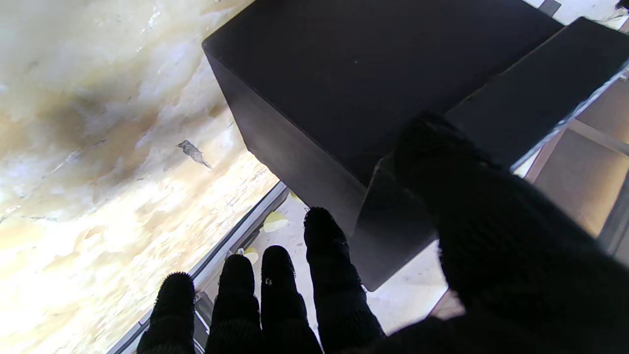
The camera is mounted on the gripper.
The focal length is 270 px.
the spot at pixel column 165, row 112 z distance from camera ... 6.4 inches.
camera range to the box seen at column 344, row 88 ... 5.1 inches.
depth to the spot at pixel column 406, row 47 ... 5.3 inches.
distance between the box seen at column 344, row 88 and the spot at pixel column 207, row 103 ... 4.0 inches.
real distance the spot at pixel column 303, row 103 to the spot at pixel column 180, row 82 ... 3.1 inches.
depth to the spot at pixel column 180, row 82 ... 6.0 inches.
